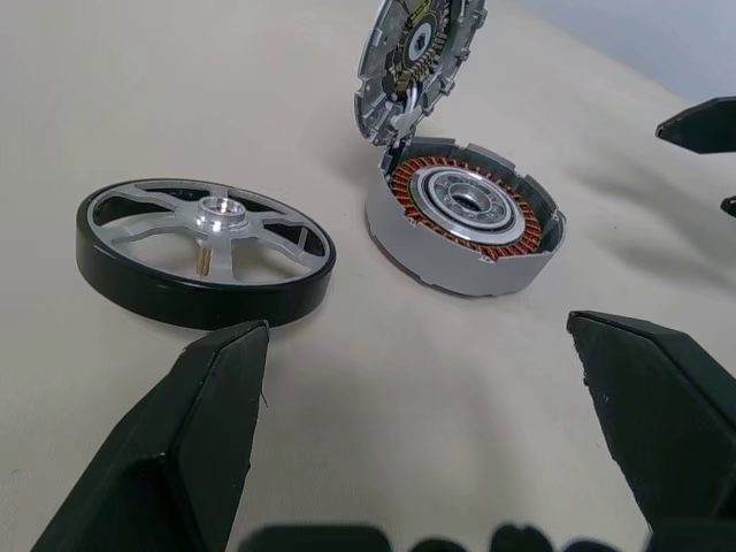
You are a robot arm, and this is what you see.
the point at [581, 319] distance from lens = 93 mm
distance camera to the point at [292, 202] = 184 mm
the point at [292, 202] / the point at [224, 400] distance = 120 mm
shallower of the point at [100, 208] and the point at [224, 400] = The point at [224, 400]
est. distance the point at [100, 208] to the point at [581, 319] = 128 mm
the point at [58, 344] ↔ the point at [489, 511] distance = 127 mm
